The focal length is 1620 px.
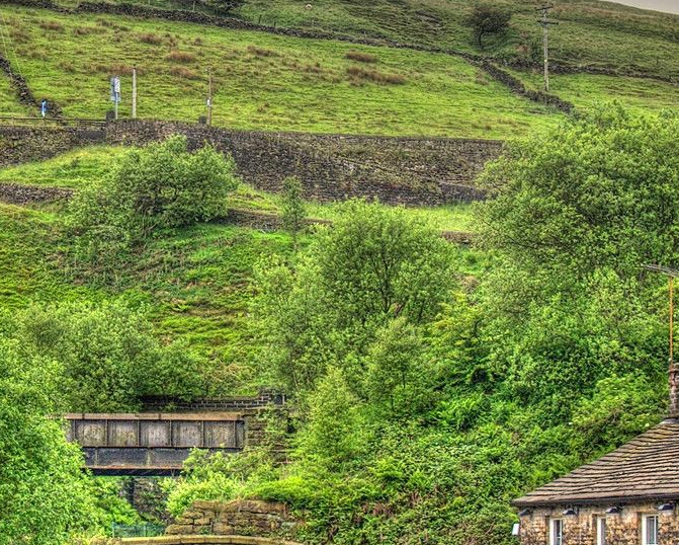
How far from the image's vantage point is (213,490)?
49338 mm

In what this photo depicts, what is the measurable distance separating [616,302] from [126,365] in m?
23.5

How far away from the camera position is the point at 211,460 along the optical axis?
54.1 m

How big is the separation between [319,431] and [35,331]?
63.5 feet

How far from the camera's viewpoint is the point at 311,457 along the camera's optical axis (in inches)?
1908

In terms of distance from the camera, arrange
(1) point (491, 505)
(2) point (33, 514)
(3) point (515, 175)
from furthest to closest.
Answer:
(3) point (515, 175), (1) point (491, 505), (2) point (33, 514)

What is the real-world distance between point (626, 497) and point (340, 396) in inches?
729

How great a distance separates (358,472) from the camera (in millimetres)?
46033

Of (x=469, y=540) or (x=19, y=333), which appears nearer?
(x=469, y=540)

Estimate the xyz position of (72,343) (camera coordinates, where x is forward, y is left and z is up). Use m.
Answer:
(61.68, 10.24, -2.73)

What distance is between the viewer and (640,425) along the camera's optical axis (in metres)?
39.8

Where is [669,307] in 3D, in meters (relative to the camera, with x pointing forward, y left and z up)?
(44.22, -8.94, -0.95)

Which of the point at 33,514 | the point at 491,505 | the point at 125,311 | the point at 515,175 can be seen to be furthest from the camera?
the point at 125,311

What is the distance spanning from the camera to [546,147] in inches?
1949

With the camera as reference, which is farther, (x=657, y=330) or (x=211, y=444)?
(x=211, y=444)

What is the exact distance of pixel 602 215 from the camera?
48.9m

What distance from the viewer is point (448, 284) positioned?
57.4 metres

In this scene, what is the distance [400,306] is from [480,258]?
2196 centimetres

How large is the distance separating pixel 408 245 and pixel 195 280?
23.3 metres

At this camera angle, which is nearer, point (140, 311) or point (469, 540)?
point (469, 540)

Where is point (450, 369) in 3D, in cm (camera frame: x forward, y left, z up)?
(4945, -340, -295)

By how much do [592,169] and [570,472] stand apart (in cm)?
1359

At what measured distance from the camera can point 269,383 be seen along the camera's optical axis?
60.0 metres
